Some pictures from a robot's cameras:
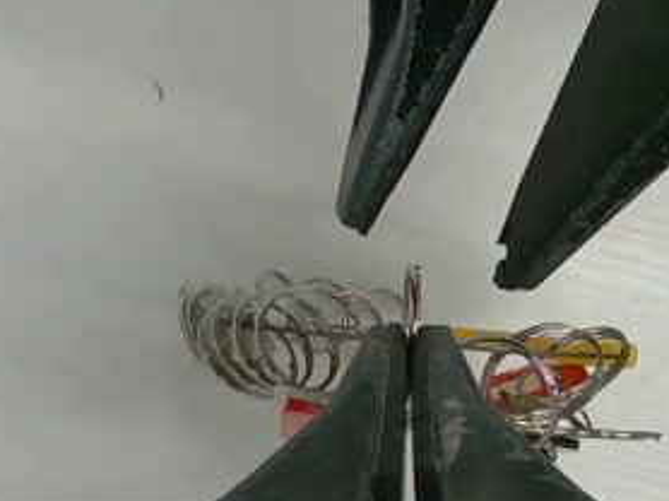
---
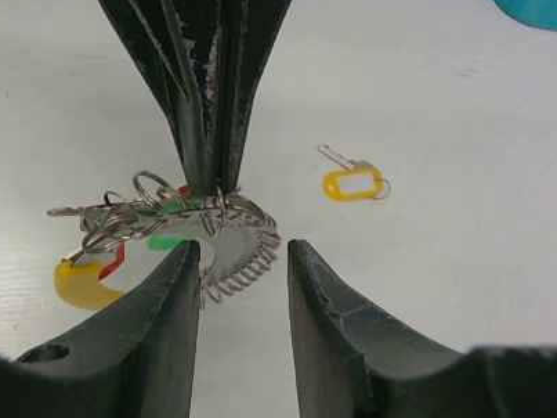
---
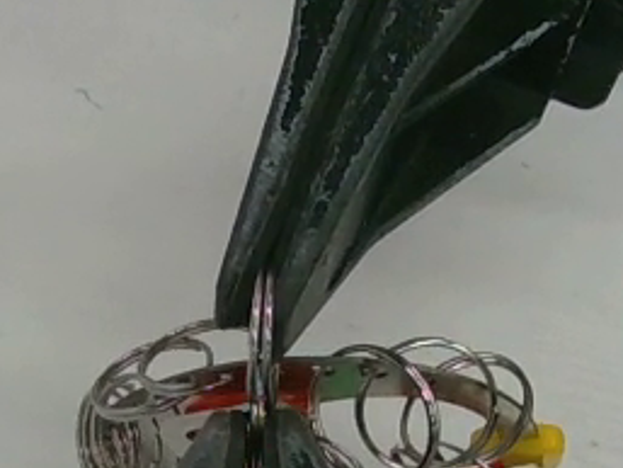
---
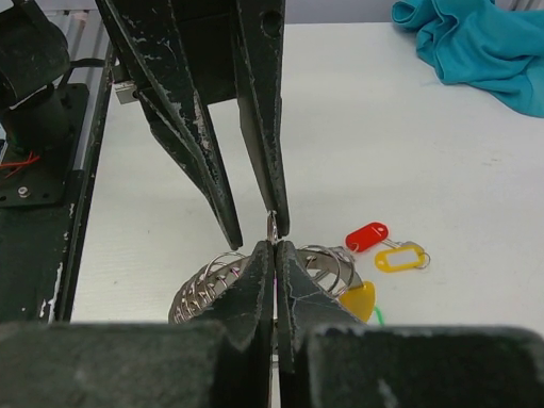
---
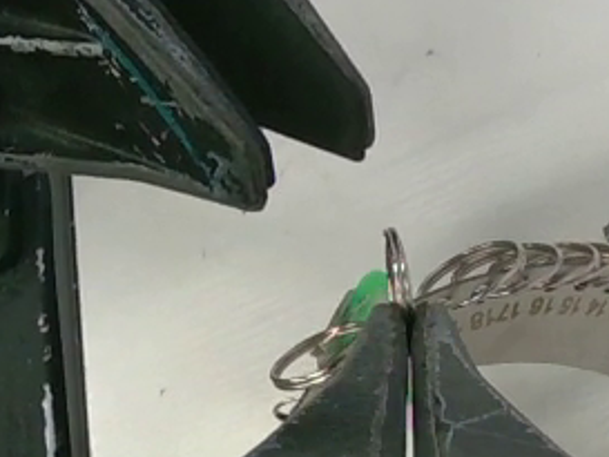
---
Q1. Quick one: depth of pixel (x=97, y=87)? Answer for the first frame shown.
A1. 29.9 cm

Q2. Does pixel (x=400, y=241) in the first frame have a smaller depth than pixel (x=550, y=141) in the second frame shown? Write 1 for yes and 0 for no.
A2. 1

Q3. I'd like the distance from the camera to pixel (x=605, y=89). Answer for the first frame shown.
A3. 13.0 cm

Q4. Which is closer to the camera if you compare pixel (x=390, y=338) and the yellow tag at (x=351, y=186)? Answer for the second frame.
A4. pixel (x=390, y=338)

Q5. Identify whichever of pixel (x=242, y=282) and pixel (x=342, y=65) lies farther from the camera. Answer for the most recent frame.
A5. pixel (x=242, y=282)

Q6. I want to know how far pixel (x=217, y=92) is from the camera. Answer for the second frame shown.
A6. 14.7 cm

